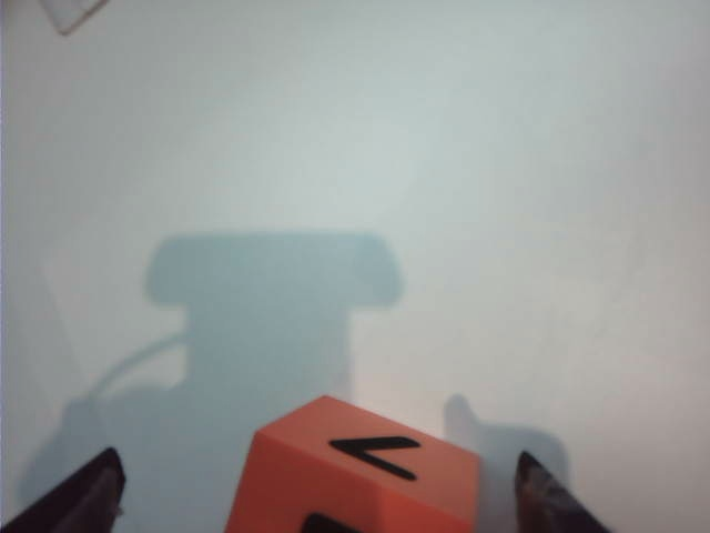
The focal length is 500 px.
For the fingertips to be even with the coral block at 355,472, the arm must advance 0.7 cm.
